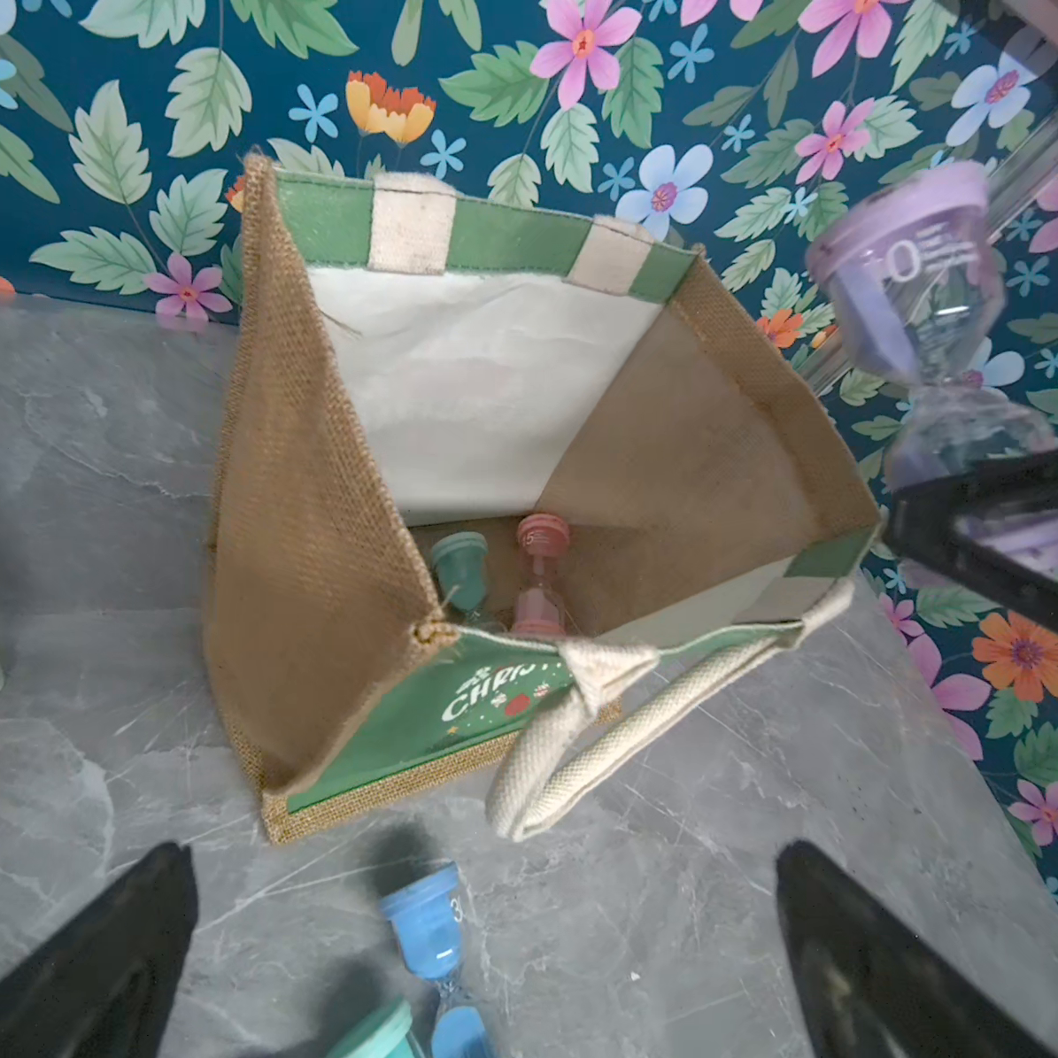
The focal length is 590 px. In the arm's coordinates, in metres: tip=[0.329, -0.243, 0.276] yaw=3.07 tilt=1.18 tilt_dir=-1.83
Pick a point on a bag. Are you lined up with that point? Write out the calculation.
Bag: pixel (319, 478)
Where the gripper would land if lowered straight down: (273, 980)
Error right in the picture: about -0.038 m (measured parallel to the ground, though from here the point appears right of the landing spot)
Error up in the picture: about 0.099 m
Picture right, in the arm's axes = (cos(yaw), sin(yaw)) = (cos(3.07), sin(3.07)) = (-0.997, 0.072)
Picture up, in the arm's axes = (-sin(yaw), cos(yaw)) = (-0.072, -0.997)
Move = error right * picture right + error up * picture up = -0.038 * (-0.997, 0.072) + 0.099 * (-0.072, -0.997) = (0.031, -0.101) m
New position = tip + move = (0.329, -0.243) + (0.031, -0.101) = (0.360, -0.344) m
Length of the move = sqrt(0.031^2 + (-0.101)^2) = 0.106 m
Lined up (within 0.02 m)? 0.106 >= 0.02, so no
